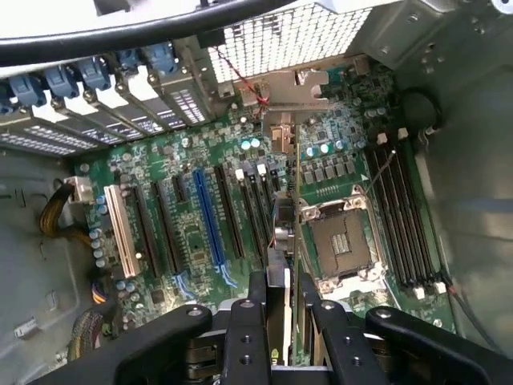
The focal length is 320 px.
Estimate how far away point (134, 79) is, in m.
0.195
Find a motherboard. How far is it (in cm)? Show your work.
Location: (180, 216)
Opposite edges: (96, 266), (423, 193)
Apparent span = sqrt((423 - 96)^2 + (266 - 193)^2) = 335 px
True span: about 31.9 cm
Distance from the camera = focal length * true span / apparent span = 320 * 31.9 / 335 = 30.5 cm
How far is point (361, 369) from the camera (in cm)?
7.2
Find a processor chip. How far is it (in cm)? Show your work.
Location: (339, 236)
Opposite edges: (335, 216), (350, 274)
Apparent span = sqrt((350 - 335)^2 + (274 - 216)^2) = 60 px
True span: about 5.7 cm
Distance from the camera = focal length * true span / apparent span = 320 * 5.7 / 60 = 30.4 cm
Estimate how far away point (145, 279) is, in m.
0.301
